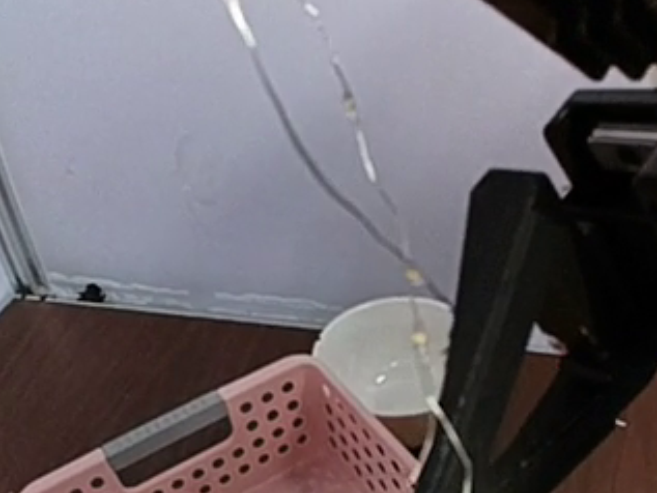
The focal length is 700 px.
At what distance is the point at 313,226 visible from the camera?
2.000 feet

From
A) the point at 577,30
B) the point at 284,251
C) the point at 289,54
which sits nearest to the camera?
the point at 577,30

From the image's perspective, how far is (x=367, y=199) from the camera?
579mm

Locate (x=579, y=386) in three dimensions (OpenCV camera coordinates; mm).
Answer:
(58, 32, 151)

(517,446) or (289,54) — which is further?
(289,54)

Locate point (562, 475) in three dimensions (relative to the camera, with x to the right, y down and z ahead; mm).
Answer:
(51, 50, 140)

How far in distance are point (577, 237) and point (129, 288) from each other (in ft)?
2.115

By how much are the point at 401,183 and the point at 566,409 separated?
424mm

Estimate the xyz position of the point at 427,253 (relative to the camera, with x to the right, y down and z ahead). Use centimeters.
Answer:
(8.4, 0.6, 58.9)

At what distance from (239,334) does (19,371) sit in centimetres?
21.1

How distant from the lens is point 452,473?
121 mm

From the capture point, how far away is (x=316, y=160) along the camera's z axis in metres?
0.574

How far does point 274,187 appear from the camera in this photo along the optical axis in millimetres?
601

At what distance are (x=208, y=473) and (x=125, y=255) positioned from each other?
33.5cm

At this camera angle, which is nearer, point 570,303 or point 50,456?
point 570,303

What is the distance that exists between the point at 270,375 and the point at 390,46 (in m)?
0.252

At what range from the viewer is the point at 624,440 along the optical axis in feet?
1.440

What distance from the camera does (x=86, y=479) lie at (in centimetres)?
37.8

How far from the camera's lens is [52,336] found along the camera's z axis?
630 mm

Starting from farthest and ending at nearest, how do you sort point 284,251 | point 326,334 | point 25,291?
point 25,291 → point 284,251 → point 326,334

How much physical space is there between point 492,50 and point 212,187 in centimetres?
27.4

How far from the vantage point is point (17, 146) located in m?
0.664

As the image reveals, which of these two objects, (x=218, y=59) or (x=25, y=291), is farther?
(x=25, y=291)
